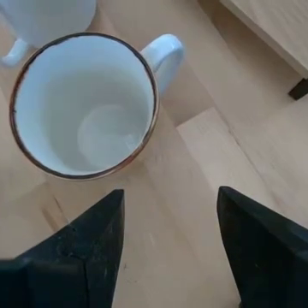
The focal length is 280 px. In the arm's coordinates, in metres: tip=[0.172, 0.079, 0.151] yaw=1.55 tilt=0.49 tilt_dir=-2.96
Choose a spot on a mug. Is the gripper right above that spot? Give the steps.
Mug: pixel (96, 115)
Spot straight below the gripper: (173, 193)
Gap right in the picture ≈ -0.080 m
Gap up in the picture ≈ 0.080 m
Picture right, in the arm's axes = (cos(yaw), sin(yaw)) = (cos(1.55), sin(1.55)) = (0.021, 1.000)
Picture up, in the arm's axes = (-sin(yaw), cos(yaw)) = (-1.000, 0.021)
Move = gap right * picture right + gap up * picture up = -0.080 * (0.021, 1.000) + 0.080 * (-1.000, 0.021) = (-0.082, -0.078) m
Goal = tip + move = (0.172, 0.079) + (-0.082, -0.078) = (0.090, 0.001) m
Length of the move = sqrt((-0.082)^2 + (-0.078)^2) = 0.113 m
Lined up (within 0.02 m)? 0.113 >= 0.02, so no
